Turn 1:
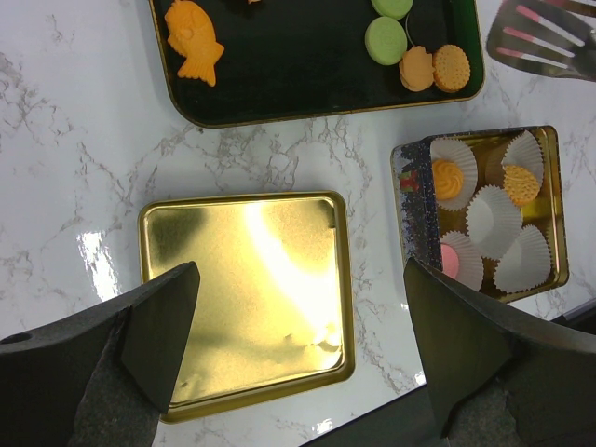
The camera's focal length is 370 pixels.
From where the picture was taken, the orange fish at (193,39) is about 0.276 m away.
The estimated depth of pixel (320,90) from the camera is 0.330 m.
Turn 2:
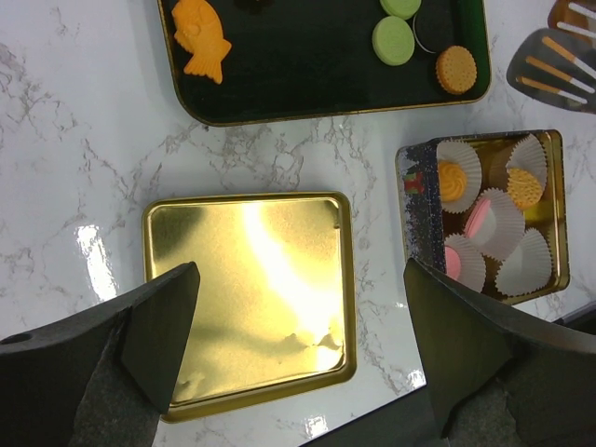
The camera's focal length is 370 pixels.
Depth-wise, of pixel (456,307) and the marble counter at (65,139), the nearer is pixel (456,307).
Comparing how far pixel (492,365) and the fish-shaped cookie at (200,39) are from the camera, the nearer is pixel (492,365).
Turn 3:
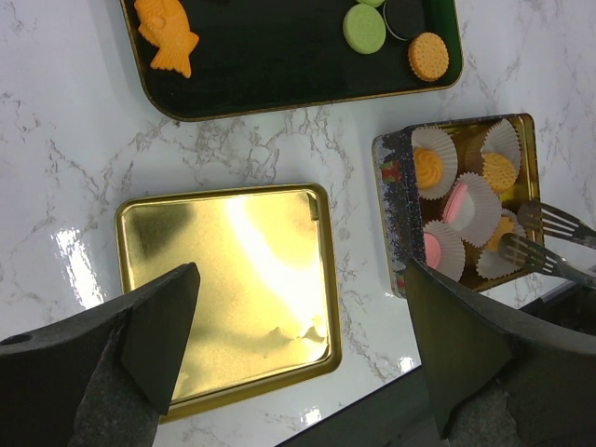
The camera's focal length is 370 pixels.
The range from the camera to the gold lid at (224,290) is 0.306 m.
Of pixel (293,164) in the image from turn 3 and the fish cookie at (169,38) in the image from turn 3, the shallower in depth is the fish cookie at (169,38) in the image from turn 3.
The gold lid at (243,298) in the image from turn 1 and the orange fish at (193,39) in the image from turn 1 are 0.209 m apart.
